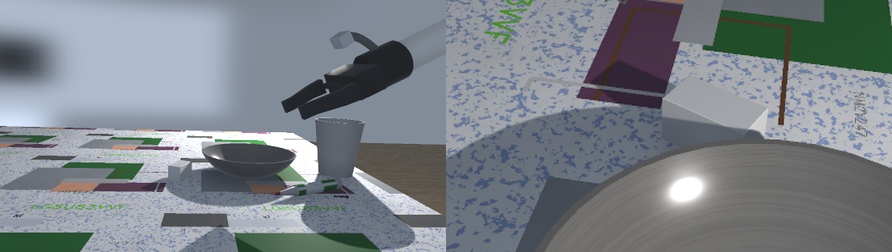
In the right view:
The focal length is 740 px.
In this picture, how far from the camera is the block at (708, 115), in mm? 331 millimeters from the camera.
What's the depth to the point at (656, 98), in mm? Estimated at 380 millimeters.
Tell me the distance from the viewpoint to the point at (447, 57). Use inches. Looks like 15.8 inches.
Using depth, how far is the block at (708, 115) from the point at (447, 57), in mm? Roughly 157 millimeters.
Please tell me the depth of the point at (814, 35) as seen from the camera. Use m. The depth is 0.429 meters.
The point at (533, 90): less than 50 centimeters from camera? yes
